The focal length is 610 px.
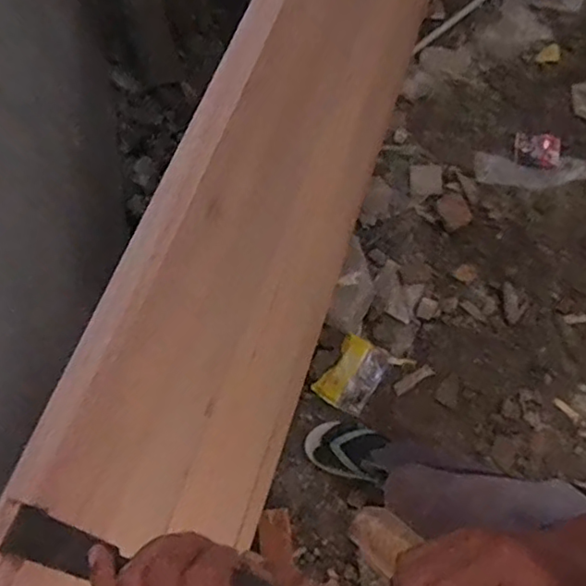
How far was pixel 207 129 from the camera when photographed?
562 millimetres

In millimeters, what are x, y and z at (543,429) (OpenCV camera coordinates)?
(568, 310, 1390)

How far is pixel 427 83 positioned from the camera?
1788 mm

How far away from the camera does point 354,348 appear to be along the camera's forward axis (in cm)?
146.0

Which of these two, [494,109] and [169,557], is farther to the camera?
[494,109]

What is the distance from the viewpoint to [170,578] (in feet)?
0.99

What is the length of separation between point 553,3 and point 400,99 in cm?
79.6

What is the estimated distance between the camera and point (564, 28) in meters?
2.18

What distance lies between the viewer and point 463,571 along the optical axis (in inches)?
12.52

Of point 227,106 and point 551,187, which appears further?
point 551,187

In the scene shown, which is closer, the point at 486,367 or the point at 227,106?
the point at 227,106

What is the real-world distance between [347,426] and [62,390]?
1.00m

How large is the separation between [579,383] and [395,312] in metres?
0.46

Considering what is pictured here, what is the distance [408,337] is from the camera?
1.48 metres

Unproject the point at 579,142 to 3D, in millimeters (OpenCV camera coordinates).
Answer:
(811, -426, 1753)

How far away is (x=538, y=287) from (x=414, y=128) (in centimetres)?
56.1

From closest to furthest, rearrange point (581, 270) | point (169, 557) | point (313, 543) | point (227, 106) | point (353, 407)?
point (169, 557), point (227, 106), point (313, 543), point (353, 407), point (581, 270)

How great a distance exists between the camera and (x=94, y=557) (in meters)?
0.35

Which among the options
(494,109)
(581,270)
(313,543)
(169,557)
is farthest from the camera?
(494,109)

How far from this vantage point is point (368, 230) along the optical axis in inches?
62.87

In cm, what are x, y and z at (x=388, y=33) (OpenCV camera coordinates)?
(27.5, -74.4, 177.8)

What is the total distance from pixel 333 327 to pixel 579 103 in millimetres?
1018

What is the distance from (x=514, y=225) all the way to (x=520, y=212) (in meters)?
0.05
